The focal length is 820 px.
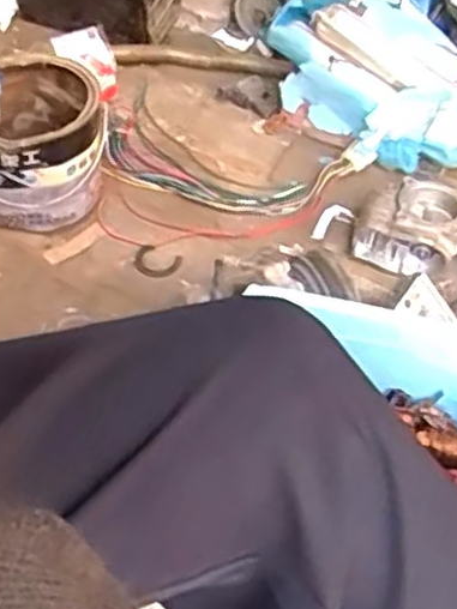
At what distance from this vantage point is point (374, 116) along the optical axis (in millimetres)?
996

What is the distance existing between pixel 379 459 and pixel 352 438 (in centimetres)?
2.1

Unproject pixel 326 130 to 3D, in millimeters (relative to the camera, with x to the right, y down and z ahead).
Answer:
(128, -228, 1051)

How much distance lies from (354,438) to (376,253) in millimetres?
547

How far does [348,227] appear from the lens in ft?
3.178

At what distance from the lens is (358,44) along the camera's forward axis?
3.306 ft

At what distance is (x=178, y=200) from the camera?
1010 millimetres

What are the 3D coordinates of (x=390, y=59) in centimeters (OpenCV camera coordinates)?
(20.2, -30.6, 99.8)

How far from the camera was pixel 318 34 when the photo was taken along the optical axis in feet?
3.340

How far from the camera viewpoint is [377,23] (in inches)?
39.78

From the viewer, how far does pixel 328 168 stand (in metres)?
1.048

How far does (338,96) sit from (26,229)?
1.378ft

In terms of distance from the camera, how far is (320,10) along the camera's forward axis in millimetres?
1017

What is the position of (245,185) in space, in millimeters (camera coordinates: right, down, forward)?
(21, -153, 1032)

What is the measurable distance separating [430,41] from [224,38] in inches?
15.21

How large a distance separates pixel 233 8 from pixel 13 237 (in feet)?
1.830

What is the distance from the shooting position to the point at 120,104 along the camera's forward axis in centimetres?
109.4

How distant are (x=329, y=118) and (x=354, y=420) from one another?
0.693 metres
